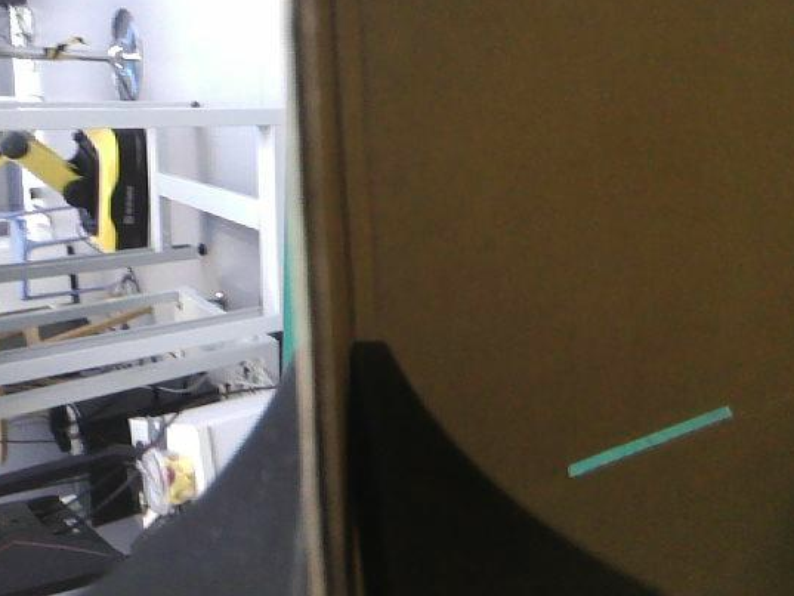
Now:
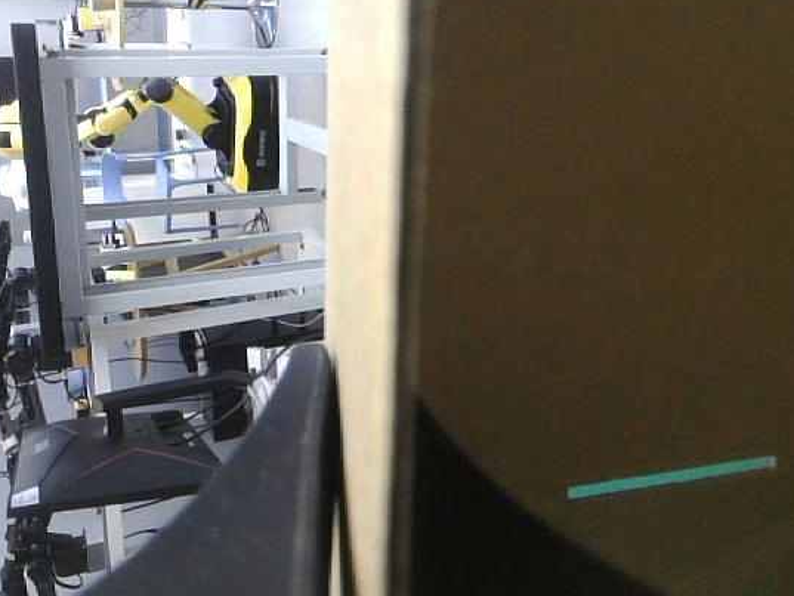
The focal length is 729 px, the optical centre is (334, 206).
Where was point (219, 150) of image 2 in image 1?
[82, 207]
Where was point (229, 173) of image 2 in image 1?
[94, 232]
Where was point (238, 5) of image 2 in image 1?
[98, 56]
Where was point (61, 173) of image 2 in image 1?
out of view
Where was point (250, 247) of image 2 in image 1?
[119, 311]
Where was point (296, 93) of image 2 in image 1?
[165, 147]
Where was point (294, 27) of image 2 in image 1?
[160, 80]
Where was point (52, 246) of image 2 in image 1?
out of view
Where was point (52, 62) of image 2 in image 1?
out of view
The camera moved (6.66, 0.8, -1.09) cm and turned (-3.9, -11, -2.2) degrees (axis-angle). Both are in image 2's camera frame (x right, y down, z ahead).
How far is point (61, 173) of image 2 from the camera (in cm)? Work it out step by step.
Same point in image 1: out of view, so can't triangulate
Depth: about 175.5 cm
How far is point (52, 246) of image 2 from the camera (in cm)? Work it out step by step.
Same point in image 1: out of view, so can't triangulate
Depth: about 170.1 cm
